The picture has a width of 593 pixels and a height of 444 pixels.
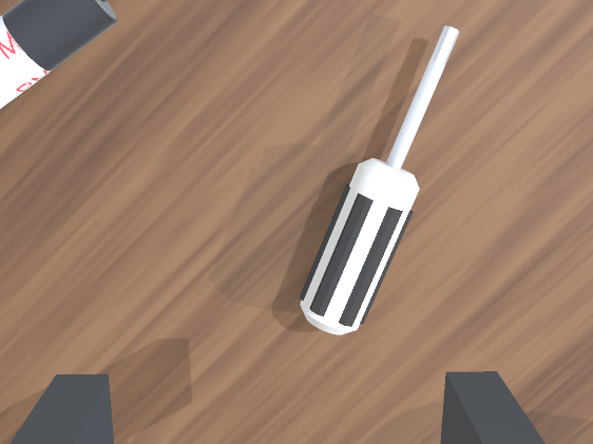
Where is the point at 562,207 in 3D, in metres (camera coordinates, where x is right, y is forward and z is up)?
(0.084, 0.204, 0.005)

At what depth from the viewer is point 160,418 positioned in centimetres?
21.4

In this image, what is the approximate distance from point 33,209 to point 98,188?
0.83 inches

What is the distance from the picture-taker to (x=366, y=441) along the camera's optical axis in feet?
0.722

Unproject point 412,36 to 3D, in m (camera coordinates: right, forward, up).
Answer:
(0.034, 0.189, 0.054)

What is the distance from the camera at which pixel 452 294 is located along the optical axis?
0.685 feet

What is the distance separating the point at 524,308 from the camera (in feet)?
0.693

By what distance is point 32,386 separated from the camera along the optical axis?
20.9cm

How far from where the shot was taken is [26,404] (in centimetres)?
21.1

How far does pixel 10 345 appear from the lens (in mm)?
205

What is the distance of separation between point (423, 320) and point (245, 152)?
79 millimetres

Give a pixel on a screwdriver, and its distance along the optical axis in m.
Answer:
(369,222), 0.181 m

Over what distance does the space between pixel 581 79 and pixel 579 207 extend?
0.039 m

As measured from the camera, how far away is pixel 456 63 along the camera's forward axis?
19.1 centimetres

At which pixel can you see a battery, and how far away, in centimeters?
(26,45), 16.7 centimeters
